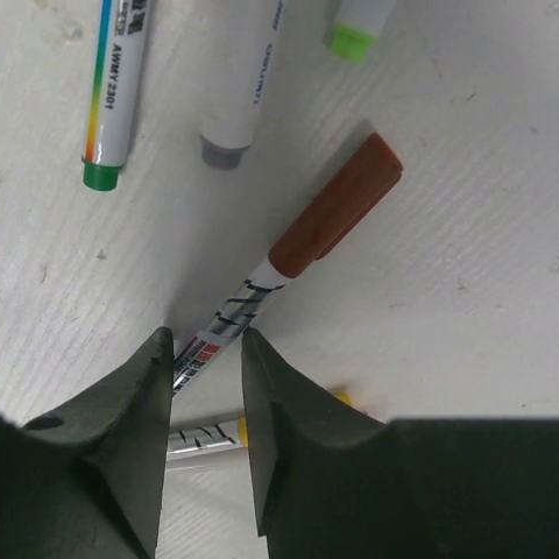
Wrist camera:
- the brown cap physical width (centimeters): 1.3
- the brown cap longest visible dimension (centimeters): 4.2
- range to the thin white pen barrel at pixel (240, 309) (centimeters): 13.7
